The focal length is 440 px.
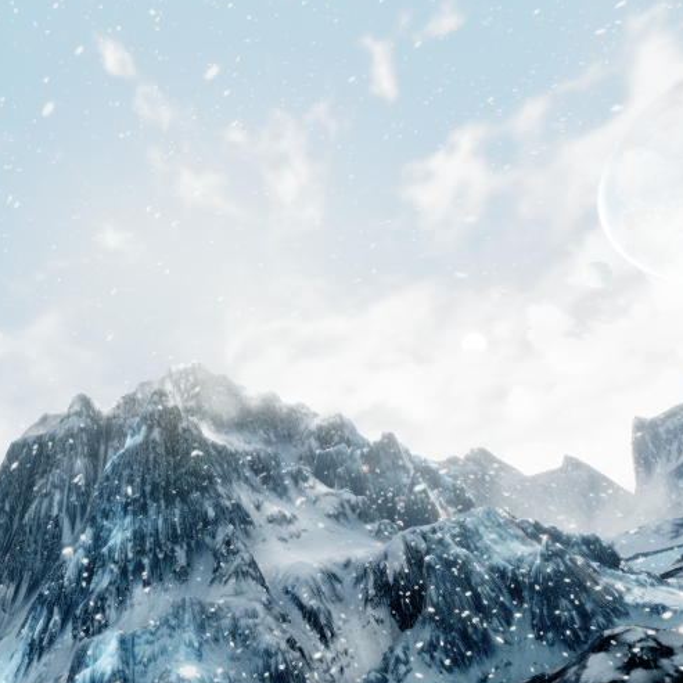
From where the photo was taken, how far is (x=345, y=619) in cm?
1667

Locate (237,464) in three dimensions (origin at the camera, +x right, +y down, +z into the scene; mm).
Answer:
(-7820, 9251, 32281)

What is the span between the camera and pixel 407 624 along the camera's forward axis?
16227 millimetres

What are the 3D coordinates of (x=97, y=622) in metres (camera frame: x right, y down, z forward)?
(-11.06, 12.76, 19.51)

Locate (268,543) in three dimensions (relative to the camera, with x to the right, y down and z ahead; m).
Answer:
(-4.26, 11.40, 24.86)

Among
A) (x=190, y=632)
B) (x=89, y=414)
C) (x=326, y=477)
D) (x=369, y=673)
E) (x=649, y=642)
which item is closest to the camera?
(x=649, y=642)

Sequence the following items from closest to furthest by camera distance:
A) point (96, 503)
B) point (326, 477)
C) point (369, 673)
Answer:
point (369, 673), point (96, 503), point (326, 477)

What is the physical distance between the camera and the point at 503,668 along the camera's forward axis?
13975 millimetres

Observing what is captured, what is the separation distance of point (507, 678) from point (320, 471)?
24.9m

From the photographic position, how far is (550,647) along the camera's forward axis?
1406 centimetres

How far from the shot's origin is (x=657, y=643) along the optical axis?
1055 cm

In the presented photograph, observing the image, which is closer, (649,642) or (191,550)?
(649,642)

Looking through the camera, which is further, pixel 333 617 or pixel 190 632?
pixel 333 617

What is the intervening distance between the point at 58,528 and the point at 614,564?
32.3 metres

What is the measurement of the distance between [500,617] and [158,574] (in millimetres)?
15648

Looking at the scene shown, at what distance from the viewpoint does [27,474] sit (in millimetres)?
33867

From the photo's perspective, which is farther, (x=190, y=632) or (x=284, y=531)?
(x=284, y=531)

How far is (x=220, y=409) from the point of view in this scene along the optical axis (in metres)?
43.7

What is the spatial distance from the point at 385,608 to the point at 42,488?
93.1 ft

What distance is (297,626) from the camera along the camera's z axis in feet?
52.5

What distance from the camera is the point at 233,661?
44.2 ft

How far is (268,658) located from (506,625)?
7664 mm

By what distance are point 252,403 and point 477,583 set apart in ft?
111
